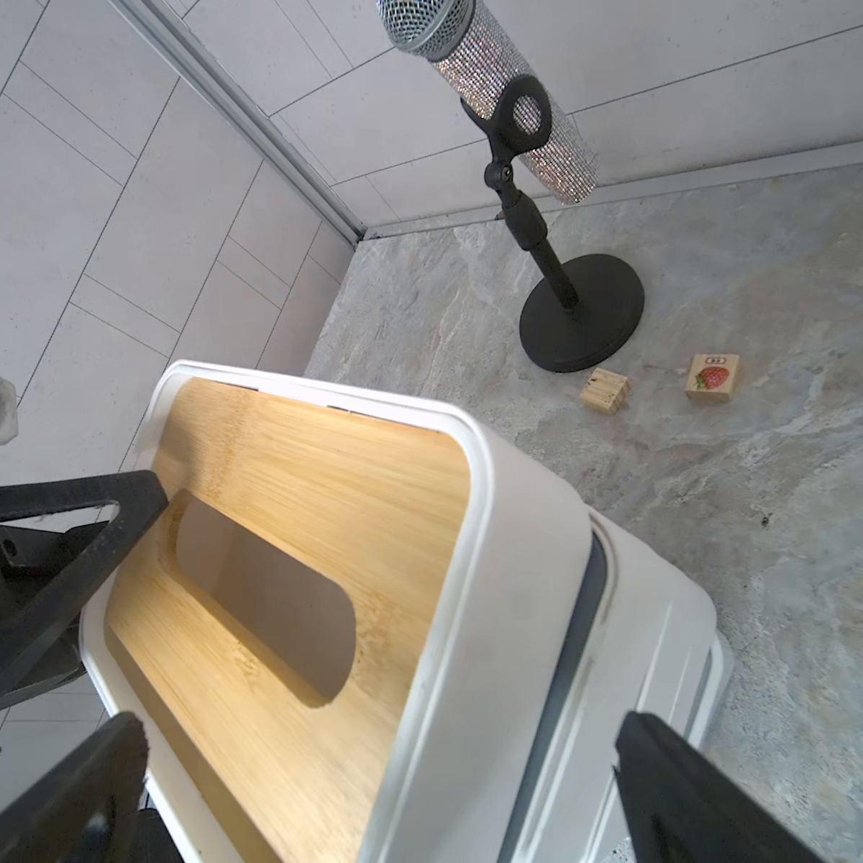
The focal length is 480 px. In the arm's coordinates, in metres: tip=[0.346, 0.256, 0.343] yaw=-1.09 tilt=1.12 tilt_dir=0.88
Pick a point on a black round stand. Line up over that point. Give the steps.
Black round stand: at (573, 336)
Where the gripper would land: (394, 734)
Offset right in the picture: about -0.011 m, after correcting for the viewing angle (in raw pixels, the point is right of the landing spot)
Offset up in the picture: about 0.319 m
Picture right, in the arm's axes = (cos(yaw), sin(yaw)) = (cos(-1.09), sin(-1.09)) = (0.462, -0.887)
Picture up, in the arm's axes = (-sin(yaw), cos(yaw)) = (0.887, 0.462)
Move = offset right * picture right + offset up * picture up = -0.011 * (0.462, -0.887) + 0.319 * (0.887, 0.462) = (0.278, 0.157) m
New position = tip + move = (0.346, 0.256) + (0.278, 0.157) = (0.624, 0.413) m
Distance to move = sqrt(0.278^2 + 0.157^2) = 0.319 m
Lined up already (within 0.02 m)? 0.319 >= 0.02, so no
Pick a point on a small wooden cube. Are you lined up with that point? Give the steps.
Small wooden cube: at (607, 387)
Where the gripper would land: (394, 734)
Offset right in the picture: about 0.006 m
Offset up in the picture: about 0.256 m
Picture right, in the arm's axes = (cos(yaw), sin(yaw)) = (cos(-1.09), sin(-1.09)) = (0.462, -0.887)
Picture up, in the arm's axes = (-sin(yaw), cos(yaw)) = (0.887, 0.462)
Move = offset right * picture right + offset up * picture up = 0.006 * (0.462, -0.887) + 0.256 * (0.887, 0.462) = (0.230, 0.113) m
New position = tip + move = (0.346, 0.256) + (0.230, 0.113) = (0.576, 0.369) m
Distance to move = sqrt(0.230^2 + 0.113^2) = 0.256 m
Lined up (within 0.02 m)? 0.256 >= 0.02, so no
